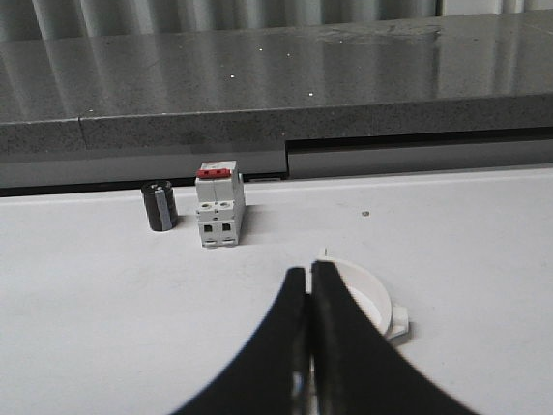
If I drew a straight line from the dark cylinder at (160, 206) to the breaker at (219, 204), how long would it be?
69 mm
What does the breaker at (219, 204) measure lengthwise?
81 mm
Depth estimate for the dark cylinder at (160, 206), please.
477 mm
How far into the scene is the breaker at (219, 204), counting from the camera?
451 mm
